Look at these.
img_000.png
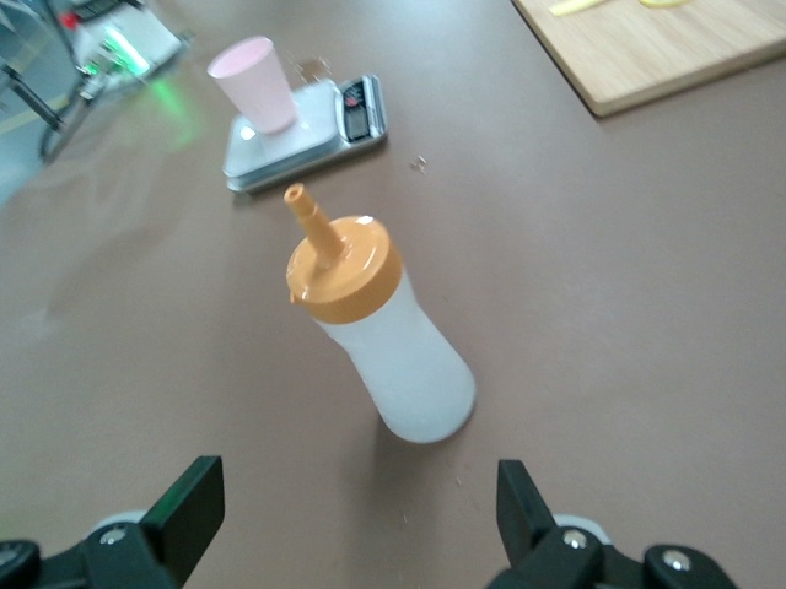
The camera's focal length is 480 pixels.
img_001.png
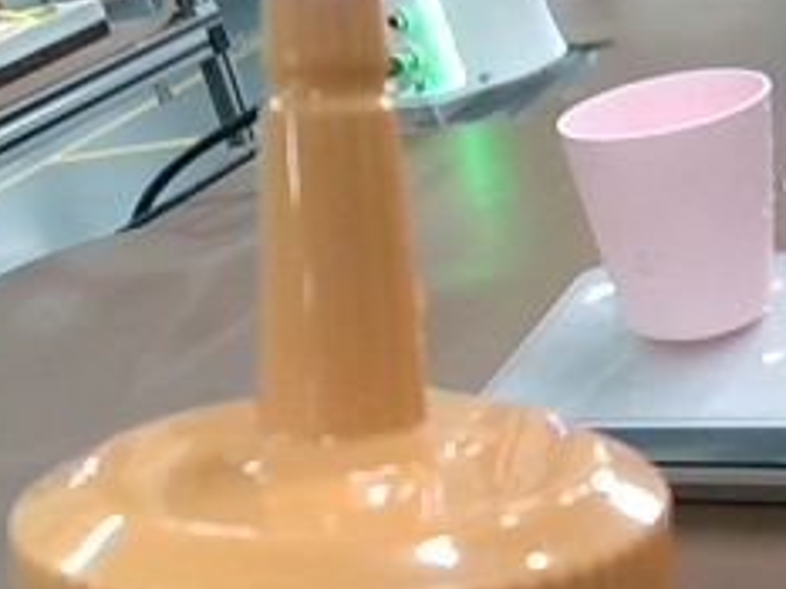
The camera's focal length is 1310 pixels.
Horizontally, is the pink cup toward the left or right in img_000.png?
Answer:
left
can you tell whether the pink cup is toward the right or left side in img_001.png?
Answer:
right
